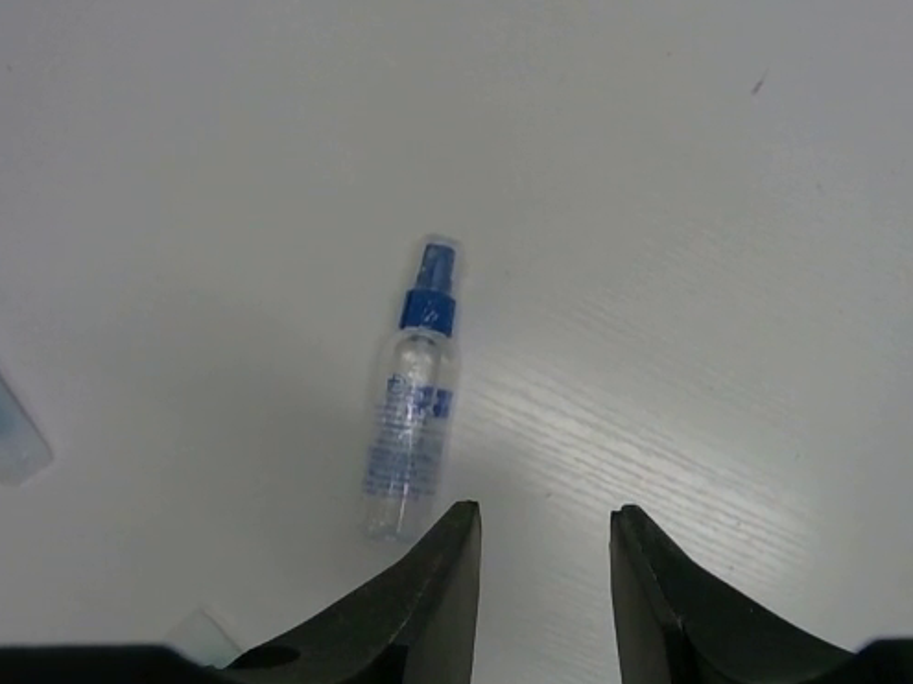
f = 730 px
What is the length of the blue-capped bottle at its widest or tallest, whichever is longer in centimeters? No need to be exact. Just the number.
13
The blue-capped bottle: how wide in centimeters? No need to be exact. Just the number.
3
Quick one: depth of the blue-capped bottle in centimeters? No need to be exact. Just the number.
30
